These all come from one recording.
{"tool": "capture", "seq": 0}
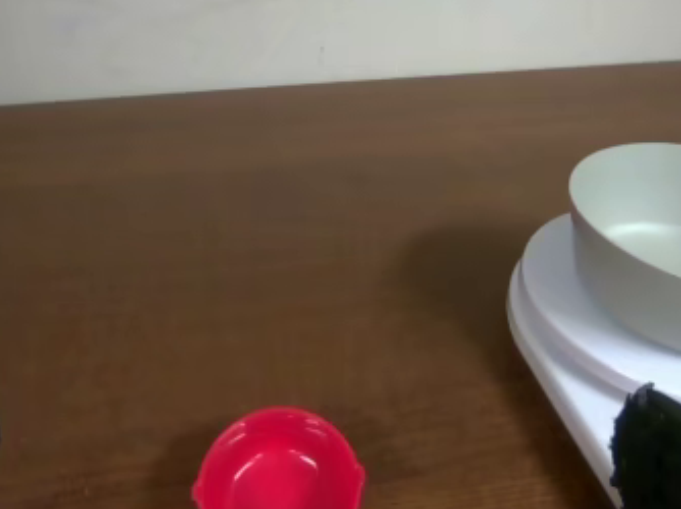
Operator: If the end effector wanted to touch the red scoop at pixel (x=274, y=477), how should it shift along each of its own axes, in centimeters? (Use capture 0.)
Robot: 1.6 cm to the left, 13.9 cm down and 10.7 cm forward
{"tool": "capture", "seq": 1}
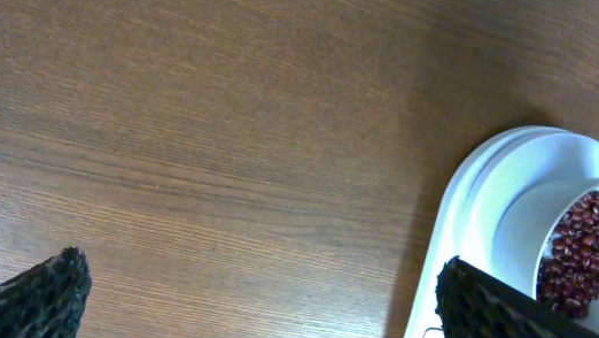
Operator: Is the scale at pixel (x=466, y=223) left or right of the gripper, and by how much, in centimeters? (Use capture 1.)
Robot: 13.5 cm to the right
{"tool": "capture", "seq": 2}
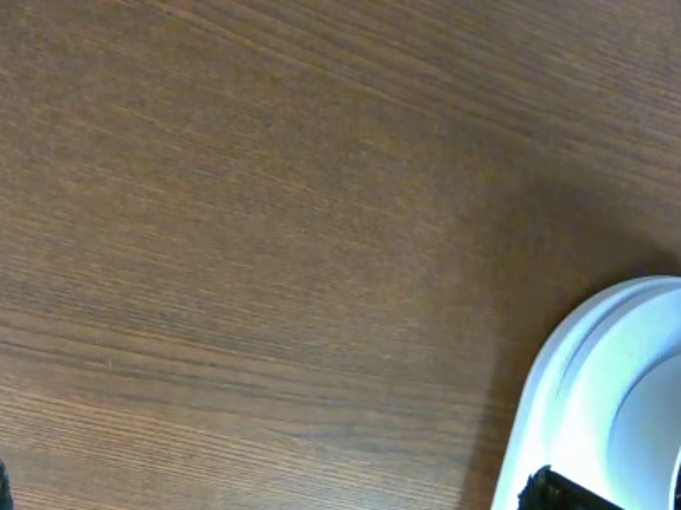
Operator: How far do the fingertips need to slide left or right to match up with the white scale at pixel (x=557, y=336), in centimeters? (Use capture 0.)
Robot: 10.8 cm to the right
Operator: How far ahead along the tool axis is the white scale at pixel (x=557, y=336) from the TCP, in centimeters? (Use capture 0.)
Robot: 16.5 cm
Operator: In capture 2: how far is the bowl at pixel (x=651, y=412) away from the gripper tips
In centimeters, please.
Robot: 21.1 cm
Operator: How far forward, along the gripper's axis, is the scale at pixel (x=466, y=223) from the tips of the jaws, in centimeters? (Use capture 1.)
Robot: 13.4 cm
